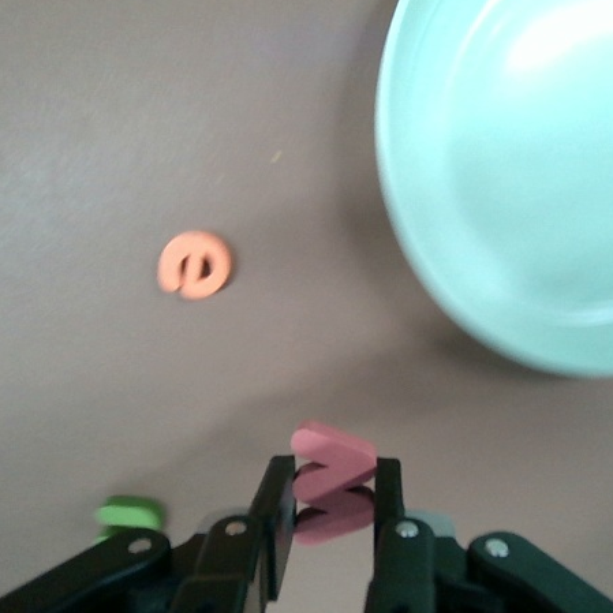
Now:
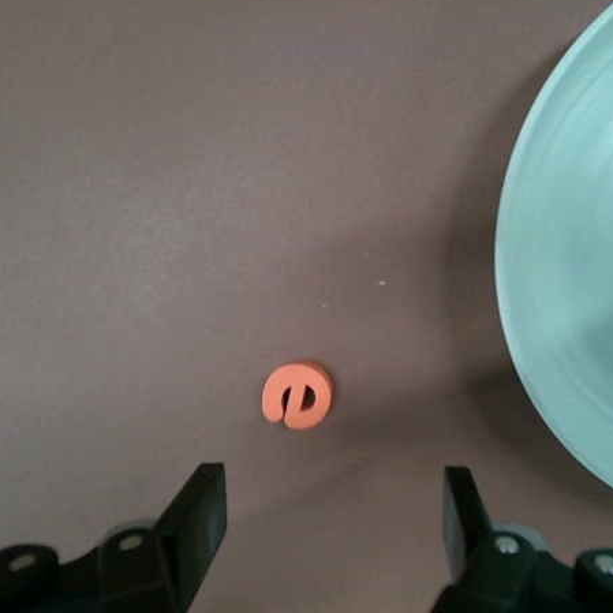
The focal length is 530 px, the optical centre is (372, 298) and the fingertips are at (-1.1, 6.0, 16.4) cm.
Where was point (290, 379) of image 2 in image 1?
[187, 248]
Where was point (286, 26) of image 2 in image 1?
out of view
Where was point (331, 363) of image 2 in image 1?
[228, 233]
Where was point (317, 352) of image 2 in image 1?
[214, 224]
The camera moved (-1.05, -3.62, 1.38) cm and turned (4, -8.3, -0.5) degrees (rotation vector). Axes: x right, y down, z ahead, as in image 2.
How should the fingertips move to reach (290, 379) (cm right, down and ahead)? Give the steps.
Match in image 1: (187, 248)
Lens distortion: small
Without the rotation = (187, 248) rotated by (-4, 8.3, 0.5) degrees = (270, 285)
Shift in y = 285 − 379 = -94 px
Pixels from centre = 285 − 298 = -13 px
Depth = (focal length × move down − pixels from centre × move ahead) ÷ shift = (530 × (-3.62) − (-13) × 1.38) ÷ (-94) = (-1918.6 − (-17.94)) ÷ (-94) = -1900.66 ÷ (-94) = 20.2 cm
Right of the camera = (x − centre x) × depth ÷ focal length = (290 − 372) × 20.2 ÷ 530 = -3.1 cm
Down from the camera = (y − centre y) × depth ÷ focal length = (379 − 298) × 20.2 ÷ 530 = 3.1 cm
From the fingertips = (right, down, depth) − fingertips = (-3.1, 3.1, 20.2) − (-1.1, 6.0, 16.4) = (-2.0, -2.9, 3.8) cm
Is that point where the fingertips would close? no
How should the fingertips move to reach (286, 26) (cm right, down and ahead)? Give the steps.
Match in image 1: out of view, so can't triangulate
Depth ≈ 18.9 cm
Right of the camera = (x − centre x) × depth ÷ focal length = (286 − 372) × 18.9 ÷ 530 = -3.1 cm
Down from the camera = (y − centre y) × depth ÷ focal length = (26 − 298) × 18.9 ÷ 530 = -9.7 cm
From the fingertips = (right, down, depth) − fingertips = (-3.1, -9.7, 18.9) − (-1.1, 6.0, 16.4) = (-2.0, -15.7, 2.5) cm
Is that point where the fingertips would close? no
